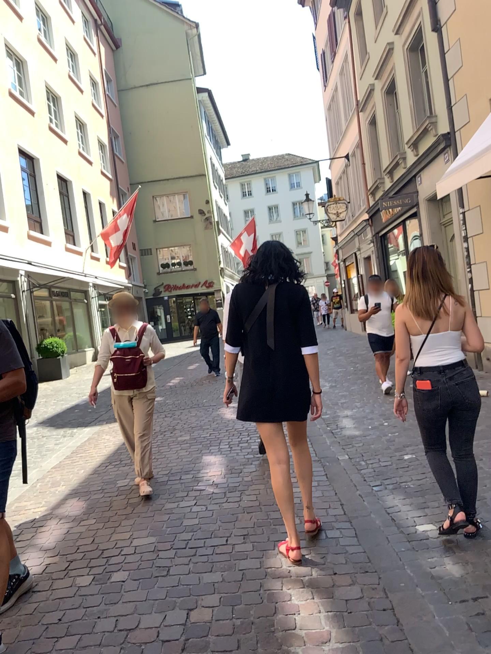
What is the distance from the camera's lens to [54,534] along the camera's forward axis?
11.5ft

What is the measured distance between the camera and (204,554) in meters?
2.98

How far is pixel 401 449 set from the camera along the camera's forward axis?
4652 millimetres

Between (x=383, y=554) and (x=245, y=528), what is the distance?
0.85m

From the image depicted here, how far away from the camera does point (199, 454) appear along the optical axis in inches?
196

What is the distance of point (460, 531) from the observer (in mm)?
2852

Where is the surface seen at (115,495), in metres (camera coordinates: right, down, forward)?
(-0.99, 1.29, 4.13)

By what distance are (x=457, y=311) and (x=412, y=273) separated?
309 mm

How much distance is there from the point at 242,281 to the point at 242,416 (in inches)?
28.8

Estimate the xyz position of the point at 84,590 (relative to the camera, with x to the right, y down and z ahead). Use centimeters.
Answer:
(-80, 131, 271)

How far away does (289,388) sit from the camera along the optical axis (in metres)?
2.87

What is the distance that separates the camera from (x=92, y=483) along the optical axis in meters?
4.53

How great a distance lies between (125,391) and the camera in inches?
166

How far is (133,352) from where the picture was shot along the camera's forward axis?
13.8 feet

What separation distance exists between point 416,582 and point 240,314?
5.16ft

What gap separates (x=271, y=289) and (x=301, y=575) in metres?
1.43

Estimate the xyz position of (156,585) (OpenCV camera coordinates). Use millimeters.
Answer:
(-445, 1279, 2693)

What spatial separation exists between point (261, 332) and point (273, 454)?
26.1 inches
